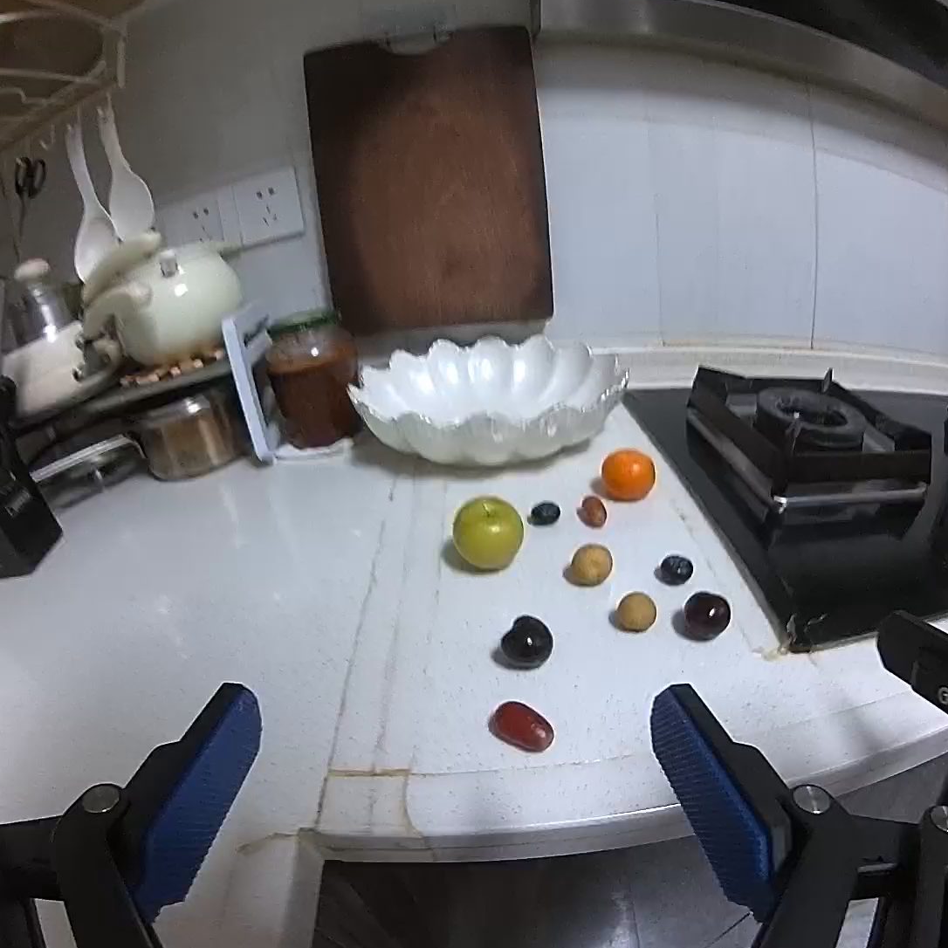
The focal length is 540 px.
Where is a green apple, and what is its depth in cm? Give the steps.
Location: (488, 532)
Opposite edges: (487, 496), (487, 572)
Apparent span = 572 - 496 = 76 px
True span ≈ 5.0 cm
Depth = focal length · true span / apparent span = 540 · 5.0 / 76 = 35.5 cm
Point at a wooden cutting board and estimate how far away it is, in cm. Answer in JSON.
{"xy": [431, 176], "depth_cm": 51.8}
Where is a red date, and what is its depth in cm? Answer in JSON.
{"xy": [523, 724], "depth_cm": 24.5}
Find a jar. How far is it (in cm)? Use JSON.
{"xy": [313, 377], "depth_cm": 53.0}
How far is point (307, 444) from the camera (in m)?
0.578
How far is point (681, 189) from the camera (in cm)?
53.1
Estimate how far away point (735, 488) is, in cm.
41.6
